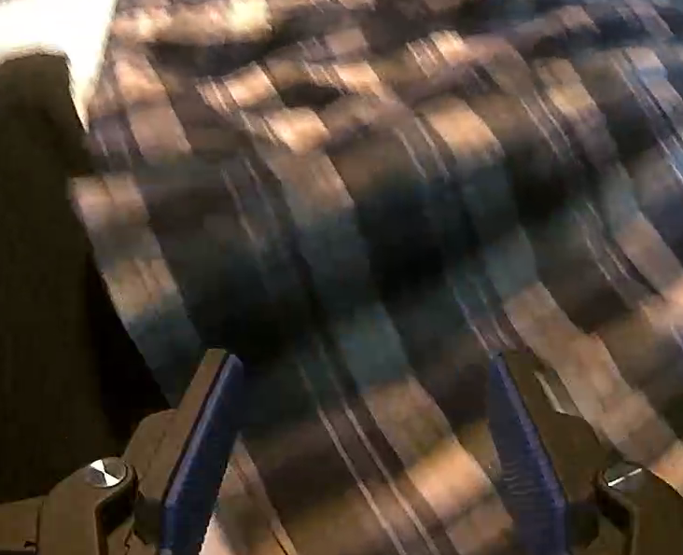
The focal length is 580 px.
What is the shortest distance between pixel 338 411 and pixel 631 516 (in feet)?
0.285

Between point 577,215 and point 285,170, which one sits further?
point 577,215

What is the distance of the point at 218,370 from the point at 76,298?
0.067 metres

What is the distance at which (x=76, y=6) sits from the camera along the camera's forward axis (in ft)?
0.865

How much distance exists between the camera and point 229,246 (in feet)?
0.452

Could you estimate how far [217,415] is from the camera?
10.1 centimetres

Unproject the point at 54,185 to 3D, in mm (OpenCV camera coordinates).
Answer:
(-93, -28, 166)

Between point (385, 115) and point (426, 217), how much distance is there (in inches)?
1.56

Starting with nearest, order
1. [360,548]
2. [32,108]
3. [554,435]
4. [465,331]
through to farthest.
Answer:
[554,435], [360,548], [465,331], [32,108]

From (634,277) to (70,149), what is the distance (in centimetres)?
19.1

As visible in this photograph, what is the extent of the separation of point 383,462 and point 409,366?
2.7 centimetres

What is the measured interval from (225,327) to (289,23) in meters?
0.158

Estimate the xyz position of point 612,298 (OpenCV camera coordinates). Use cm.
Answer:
(8.4, 0.8, 16.4)

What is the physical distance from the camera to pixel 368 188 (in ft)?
0.485

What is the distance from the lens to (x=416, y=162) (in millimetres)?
153

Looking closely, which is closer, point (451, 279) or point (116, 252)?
point (116, 252)

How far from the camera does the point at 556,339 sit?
158 millimetres

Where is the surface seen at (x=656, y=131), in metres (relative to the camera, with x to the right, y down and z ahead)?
(0.116, -0.052, 0.183)

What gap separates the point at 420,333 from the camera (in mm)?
155

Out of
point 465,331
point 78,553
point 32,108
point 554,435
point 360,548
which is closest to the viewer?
point 78,553

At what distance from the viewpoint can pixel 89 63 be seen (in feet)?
0.773

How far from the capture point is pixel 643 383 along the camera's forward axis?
5.78 inches
